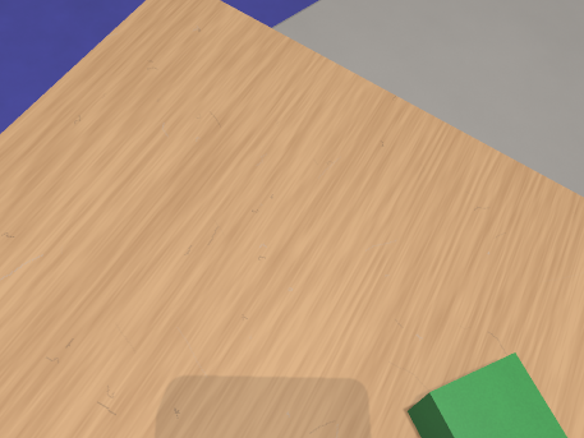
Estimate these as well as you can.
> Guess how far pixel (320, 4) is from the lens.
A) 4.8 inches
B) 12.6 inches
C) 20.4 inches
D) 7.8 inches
B)
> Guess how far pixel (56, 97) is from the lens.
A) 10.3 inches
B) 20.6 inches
A)
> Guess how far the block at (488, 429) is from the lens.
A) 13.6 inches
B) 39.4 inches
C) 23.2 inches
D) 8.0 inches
D)
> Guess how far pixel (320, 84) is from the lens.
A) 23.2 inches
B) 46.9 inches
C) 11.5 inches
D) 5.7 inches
C)
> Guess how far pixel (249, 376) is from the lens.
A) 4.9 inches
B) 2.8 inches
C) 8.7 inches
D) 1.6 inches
C)
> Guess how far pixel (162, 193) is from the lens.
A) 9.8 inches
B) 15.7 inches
A)
